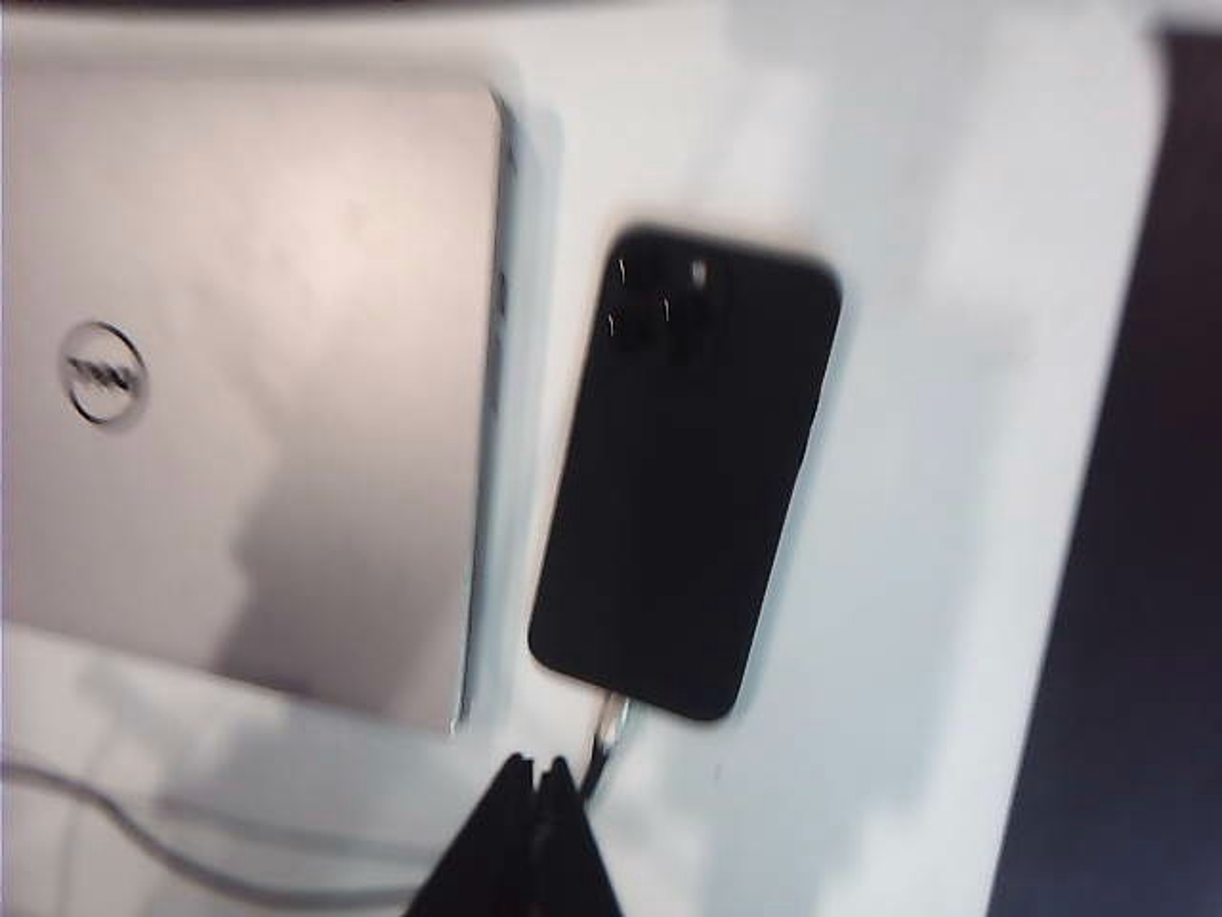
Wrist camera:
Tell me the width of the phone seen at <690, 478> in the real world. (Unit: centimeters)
7.9 centimeters.
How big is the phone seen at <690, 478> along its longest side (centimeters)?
16.3 centimeters.
